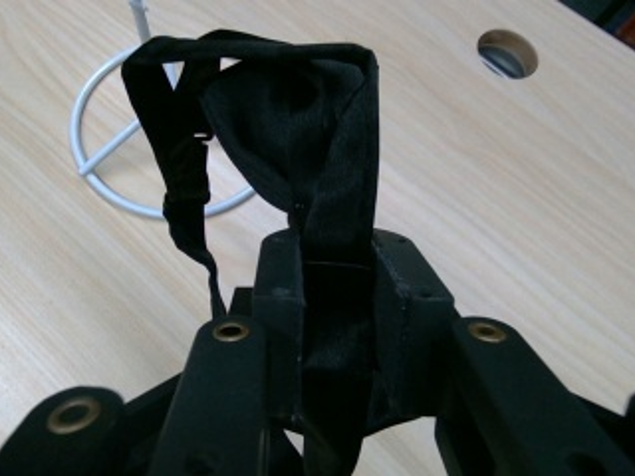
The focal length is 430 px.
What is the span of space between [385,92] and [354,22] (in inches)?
2.66

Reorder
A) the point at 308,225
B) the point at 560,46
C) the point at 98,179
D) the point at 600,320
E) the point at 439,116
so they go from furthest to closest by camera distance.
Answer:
1. the point at 560,46
2. the point at 439,116
3. the point at 600,320
4. the point at 98,179
5. the point at 308,225

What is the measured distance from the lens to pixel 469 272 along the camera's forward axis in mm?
272

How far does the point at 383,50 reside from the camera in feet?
1.080

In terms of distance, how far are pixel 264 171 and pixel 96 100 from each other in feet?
0.744

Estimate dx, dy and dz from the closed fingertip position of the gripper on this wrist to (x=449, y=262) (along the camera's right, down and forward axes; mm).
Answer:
(79, 7, 160)

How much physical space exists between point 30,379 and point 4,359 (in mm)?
18

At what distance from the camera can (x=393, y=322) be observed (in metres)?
0.081

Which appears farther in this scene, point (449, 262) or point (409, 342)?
point (449, 262)

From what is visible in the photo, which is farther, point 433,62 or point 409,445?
point 433,62

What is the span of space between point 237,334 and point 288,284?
1.4cm

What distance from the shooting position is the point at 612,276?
0.288 m

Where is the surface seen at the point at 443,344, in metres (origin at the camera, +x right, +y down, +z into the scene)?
(0.022, 0.019, 0.077)

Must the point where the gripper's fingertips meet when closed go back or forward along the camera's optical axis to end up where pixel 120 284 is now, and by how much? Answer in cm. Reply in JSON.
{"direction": "forward", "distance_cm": 12.5}

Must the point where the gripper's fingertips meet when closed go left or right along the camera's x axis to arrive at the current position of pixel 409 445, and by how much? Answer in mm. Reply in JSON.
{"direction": "right", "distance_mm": 46}

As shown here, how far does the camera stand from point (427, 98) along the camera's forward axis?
318mm

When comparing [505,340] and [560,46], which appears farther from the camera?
[560,46]

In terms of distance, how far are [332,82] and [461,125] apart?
0.815 feet

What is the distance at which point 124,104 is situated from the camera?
0.919 ft

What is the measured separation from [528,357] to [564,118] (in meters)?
0.323

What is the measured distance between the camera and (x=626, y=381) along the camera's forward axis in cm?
26.4

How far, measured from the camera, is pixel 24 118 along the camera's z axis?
0.265 meters

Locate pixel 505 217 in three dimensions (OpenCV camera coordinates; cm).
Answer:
(12.3, -1.4, 29.1)

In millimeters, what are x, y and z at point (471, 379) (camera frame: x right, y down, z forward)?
(22, 21, 64)

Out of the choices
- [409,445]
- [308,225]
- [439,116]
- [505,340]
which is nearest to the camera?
[505,340]

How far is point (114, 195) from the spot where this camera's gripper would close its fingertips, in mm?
191

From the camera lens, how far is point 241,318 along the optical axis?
76 mm
